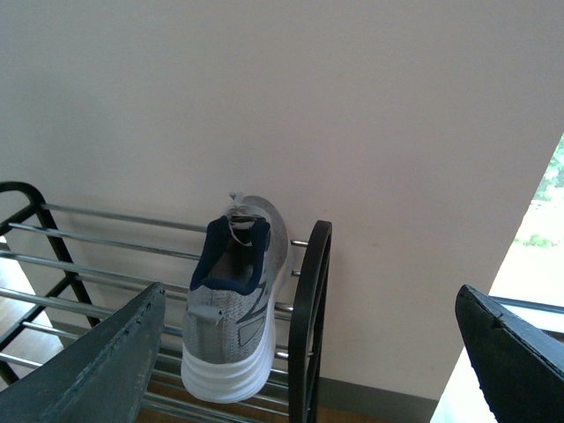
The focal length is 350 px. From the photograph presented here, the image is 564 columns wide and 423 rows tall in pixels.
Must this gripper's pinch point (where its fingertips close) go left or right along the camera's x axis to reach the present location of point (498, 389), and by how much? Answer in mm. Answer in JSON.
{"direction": "right", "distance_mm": 43}

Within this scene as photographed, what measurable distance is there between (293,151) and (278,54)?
4.78 inches

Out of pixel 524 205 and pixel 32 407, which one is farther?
pixel 524 205

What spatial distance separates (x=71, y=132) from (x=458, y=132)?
0.540 meters

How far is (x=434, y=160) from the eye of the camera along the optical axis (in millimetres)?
443

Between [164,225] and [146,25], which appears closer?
[146,25]

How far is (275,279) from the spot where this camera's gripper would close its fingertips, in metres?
0.248

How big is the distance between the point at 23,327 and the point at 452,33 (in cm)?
82.6

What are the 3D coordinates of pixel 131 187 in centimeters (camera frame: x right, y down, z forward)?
(-23.9, -4.5, 55.7)

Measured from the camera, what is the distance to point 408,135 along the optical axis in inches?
17.04

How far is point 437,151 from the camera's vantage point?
0.437m

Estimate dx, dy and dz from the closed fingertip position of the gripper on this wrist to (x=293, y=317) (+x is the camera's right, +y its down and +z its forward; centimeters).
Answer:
(0.3, 7.8, 24.7)

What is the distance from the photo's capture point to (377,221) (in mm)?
503

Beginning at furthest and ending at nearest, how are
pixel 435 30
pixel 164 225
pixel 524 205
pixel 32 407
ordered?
pixel 164 225 > pixel 524 205 > pixel 435 30 > pixel 32 407

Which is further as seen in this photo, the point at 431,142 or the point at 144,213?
the point at 144,213

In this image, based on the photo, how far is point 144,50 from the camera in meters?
0.440

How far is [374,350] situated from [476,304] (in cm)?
61.6

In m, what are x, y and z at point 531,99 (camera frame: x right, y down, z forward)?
(0.278, -0.130, 0.387)

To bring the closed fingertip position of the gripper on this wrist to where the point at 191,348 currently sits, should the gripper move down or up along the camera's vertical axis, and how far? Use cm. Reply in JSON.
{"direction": "down", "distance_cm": 7.7}

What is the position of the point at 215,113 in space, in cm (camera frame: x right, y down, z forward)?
(-8.8, -13.6, 46.6)

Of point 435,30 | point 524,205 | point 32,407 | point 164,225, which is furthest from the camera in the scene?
point 164,225

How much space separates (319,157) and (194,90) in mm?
185

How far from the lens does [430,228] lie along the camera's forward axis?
1.620ft

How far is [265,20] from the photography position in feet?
1.300

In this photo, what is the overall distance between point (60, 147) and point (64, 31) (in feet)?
0.575

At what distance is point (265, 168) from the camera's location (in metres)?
0.494

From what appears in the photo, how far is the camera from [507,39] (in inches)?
14.28
